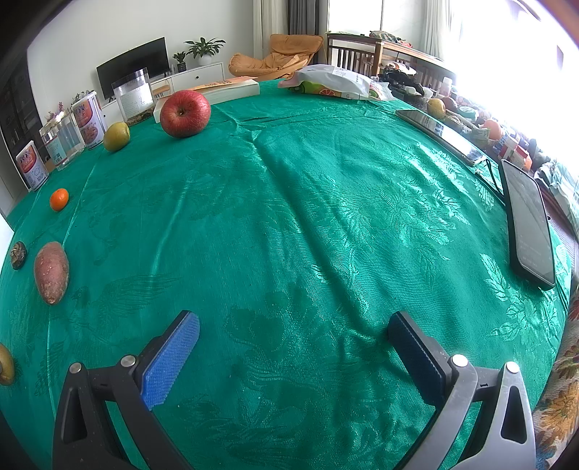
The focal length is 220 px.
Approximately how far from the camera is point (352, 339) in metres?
0.105

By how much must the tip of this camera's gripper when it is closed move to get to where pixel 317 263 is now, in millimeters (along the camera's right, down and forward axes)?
(14, -28, 3)

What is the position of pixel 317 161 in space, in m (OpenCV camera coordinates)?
(0.024, -0.083, 0.196)

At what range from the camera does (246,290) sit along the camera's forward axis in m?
0.122

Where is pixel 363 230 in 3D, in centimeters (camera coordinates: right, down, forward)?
(4.9, -1.3, 14.8)

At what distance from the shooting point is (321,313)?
11.4 centimetres

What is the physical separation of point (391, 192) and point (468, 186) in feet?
0.390

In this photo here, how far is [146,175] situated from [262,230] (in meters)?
0.164

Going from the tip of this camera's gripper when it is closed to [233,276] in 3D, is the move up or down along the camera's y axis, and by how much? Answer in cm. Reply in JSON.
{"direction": "up", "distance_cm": 2.1}

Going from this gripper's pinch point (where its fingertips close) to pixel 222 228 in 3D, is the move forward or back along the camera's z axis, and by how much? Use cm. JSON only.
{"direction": "forward", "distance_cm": 2.0}

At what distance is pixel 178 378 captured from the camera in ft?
0.299

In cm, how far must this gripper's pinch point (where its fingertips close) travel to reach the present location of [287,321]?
1.8

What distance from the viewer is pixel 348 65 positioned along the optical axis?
4.853 feet

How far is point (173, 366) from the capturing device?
3.02 inches

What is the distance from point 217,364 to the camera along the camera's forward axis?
97mm

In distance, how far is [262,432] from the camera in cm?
7.7

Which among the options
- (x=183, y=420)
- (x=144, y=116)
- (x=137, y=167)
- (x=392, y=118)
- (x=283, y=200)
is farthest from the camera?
(x=144, y=116)

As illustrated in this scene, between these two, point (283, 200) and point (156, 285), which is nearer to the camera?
point (156, 285)

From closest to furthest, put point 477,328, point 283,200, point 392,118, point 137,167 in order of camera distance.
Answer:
point 477,328 < point 283,200 < point 137,167 < point 392,118

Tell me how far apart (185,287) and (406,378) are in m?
0.135

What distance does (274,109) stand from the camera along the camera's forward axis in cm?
29.0

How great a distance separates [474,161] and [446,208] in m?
0.155

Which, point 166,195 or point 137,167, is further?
point 137,167

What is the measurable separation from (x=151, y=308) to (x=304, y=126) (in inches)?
9.94

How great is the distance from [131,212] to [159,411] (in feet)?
0.543

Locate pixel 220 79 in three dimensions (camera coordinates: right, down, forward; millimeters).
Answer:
(-835, -1962, 1914)

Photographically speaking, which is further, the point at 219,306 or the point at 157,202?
the point at 157,202
